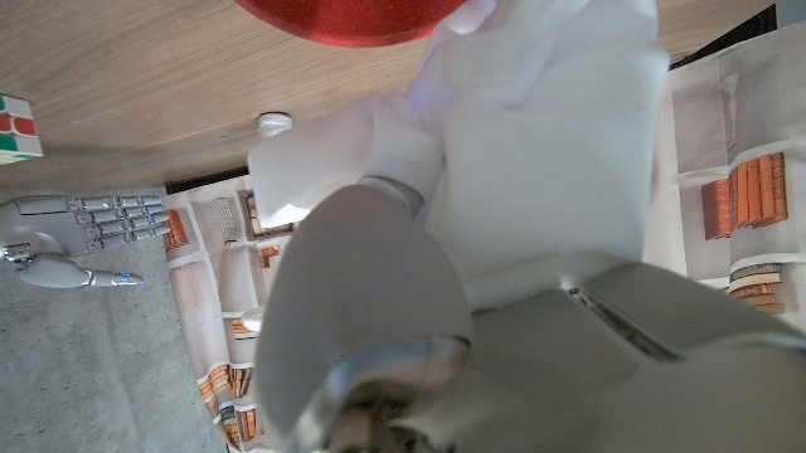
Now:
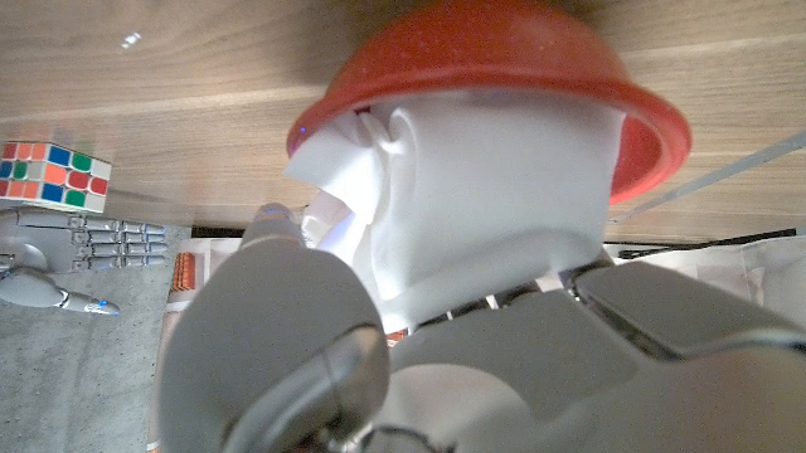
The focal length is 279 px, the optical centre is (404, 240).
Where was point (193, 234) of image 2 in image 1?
[168, 191]
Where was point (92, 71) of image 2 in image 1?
out of view
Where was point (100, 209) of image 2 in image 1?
[38, 156]
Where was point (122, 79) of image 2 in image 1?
out of view
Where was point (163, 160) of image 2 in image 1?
[78, 78]
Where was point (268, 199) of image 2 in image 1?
[219, 115]
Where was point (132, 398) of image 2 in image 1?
[170, 350]
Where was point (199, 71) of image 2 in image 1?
out of view
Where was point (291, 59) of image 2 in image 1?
out of view
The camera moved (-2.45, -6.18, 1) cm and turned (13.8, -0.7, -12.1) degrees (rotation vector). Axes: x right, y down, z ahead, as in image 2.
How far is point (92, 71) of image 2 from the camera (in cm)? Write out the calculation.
Same point in image 1: out of view, so can't triangulate
Estimated depth ≈ 16.5 cm
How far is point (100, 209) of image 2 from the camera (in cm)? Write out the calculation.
Same point in image 1: (38, 156)
Lens distortion: small
With the camera's turn undone = (38, 156) rotated by (-13.8, 0.7, 12.1) degrees = (89, 159)
Shift in y = 159 − 209 = -50 px
Pixels from centre = 159 − 240 = -81 px
Depth = (focal length × move down − pixels from centre × move ahead) / shift = (279 × (-6.18) − (-81) × 1) / (-50) = (-1724.22 − (-81)) / (-50) = -1643.22 / (-50) = 32.9 cm
